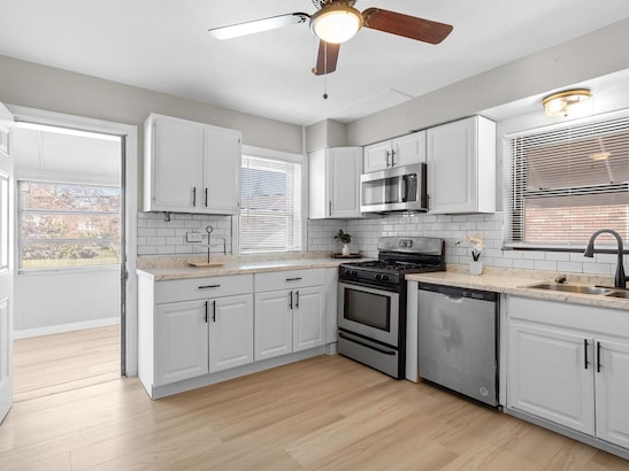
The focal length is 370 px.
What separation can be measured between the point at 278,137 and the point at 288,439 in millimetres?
3079

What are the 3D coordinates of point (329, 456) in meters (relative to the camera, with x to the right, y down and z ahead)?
(0.08, 1.22, 2.08)

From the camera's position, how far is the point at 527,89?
2.70 m

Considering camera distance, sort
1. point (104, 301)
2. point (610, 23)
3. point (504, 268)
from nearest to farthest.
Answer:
point (610, 23)
point (504, 268)
point (104, 301)

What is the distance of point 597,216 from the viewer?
2.72m

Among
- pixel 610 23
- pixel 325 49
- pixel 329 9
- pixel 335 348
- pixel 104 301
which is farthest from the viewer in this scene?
pixel 104 301

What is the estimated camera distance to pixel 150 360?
2802mm

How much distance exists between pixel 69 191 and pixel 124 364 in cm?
272

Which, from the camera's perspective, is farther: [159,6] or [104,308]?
[104,308]

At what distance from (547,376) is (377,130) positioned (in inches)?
106

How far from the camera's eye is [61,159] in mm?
4517

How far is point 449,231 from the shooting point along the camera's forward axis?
3.56 meters

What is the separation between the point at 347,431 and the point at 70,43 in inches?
124

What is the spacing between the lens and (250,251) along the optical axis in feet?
13.3

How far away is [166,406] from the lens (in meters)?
2.65

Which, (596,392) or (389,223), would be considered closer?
(596,392)

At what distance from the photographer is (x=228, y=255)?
3798 millimetres

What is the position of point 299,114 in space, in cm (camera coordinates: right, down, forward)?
(-16, -131, 402)

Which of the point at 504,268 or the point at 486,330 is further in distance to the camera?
the point at 504,268

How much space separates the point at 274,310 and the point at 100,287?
9.19ft

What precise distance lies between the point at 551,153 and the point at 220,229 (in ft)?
9.83

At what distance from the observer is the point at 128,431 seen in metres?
2.31

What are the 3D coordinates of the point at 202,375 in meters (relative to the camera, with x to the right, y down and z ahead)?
(-0.88, 1.10, 2.94)
